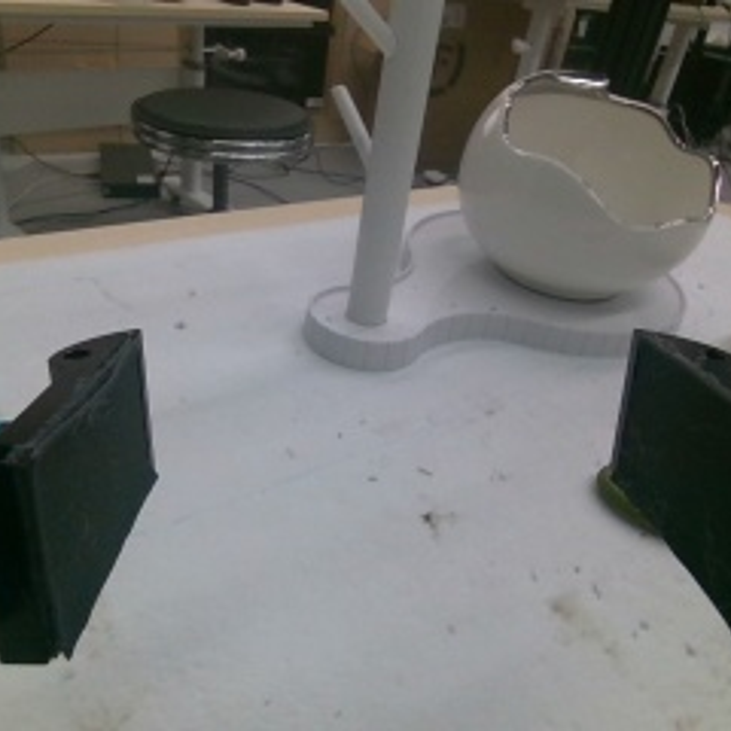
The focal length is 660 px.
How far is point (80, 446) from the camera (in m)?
0.077
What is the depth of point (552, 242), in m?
0.330
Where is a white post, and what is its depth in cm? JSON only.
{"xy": [367, 260], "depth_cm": 30.3}
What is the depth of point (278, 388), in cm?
28.8
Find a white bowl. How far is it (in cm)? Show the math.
Position in the image: (589, 193)
Edges: (474, 136), (689, 250)
Apparent span = sqrt((689 - 474)**2 + (250 - 136)**2) = 243 px
Actual span ~ 12.3 cm
Depth = focal length * actual span / apparent span = 660 * 12.3 / 243 = 33.4 cm
